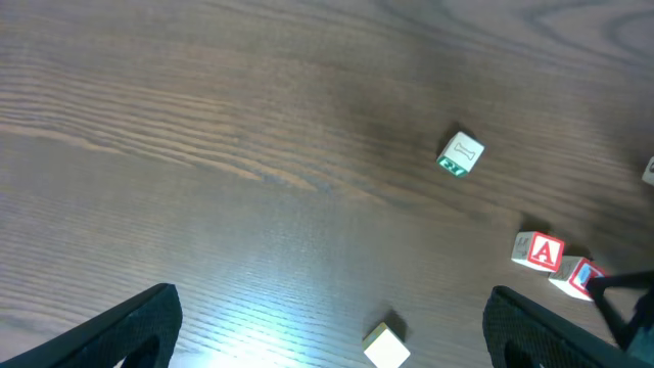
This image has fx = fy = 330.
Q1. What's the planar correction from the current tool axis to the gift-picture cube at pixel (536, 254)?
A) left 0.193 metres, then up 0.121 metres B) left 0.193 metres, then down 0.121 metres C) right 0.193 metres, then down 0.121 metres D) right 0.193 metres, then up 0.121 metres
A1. C)

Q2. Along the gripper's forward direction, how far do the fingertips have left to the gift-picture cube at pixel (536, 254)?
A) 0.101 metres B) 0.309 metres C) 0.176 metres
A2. C)

